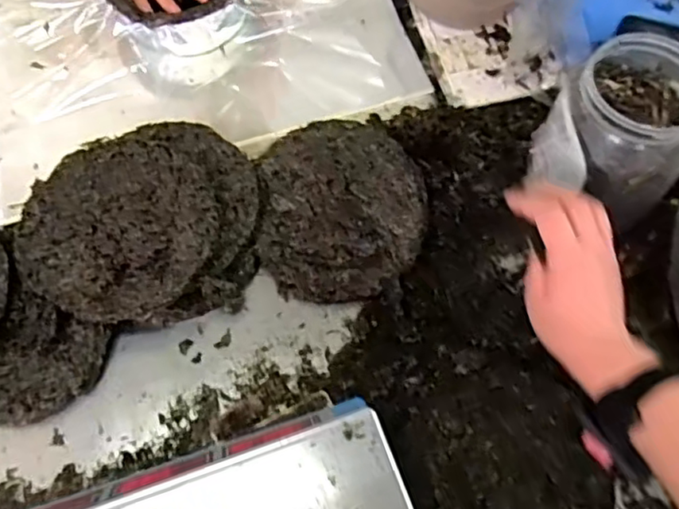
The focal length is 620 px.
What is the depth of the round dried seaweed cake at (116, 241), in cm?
64.0
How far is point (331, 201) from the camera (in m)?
0.66
